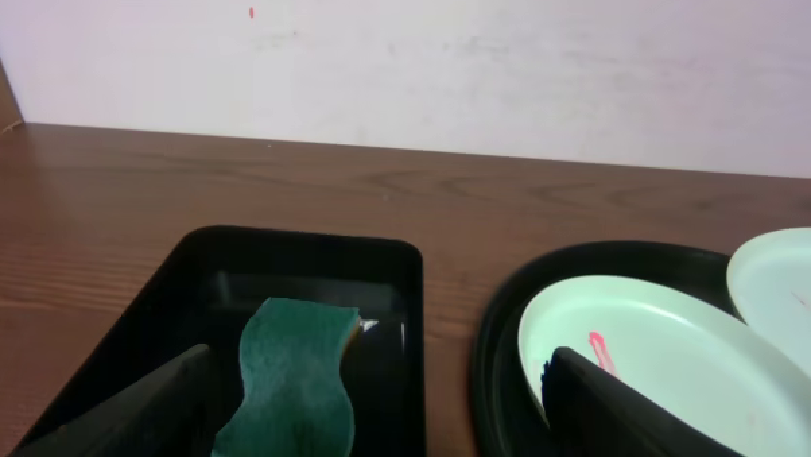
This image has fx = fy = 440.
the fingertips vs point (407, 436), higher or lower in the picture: higher
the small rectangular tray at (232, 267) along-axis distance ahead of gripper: 23.8 centimeters
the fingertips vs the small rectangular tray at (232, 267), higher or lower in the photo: lower
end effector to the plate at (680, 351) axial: 16.6 centimeters
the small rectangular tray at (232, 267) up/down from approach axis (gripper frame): down 12.8 centimeters
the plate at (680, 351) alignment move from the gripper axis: right 21.4 centimeters, down 15.2 centimeters
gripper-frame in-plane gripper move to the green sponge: left 4.7 centimeters, down 12.2 centimeters
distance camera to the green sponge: 22.5 centimeters
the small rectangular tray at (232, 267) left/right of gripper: left
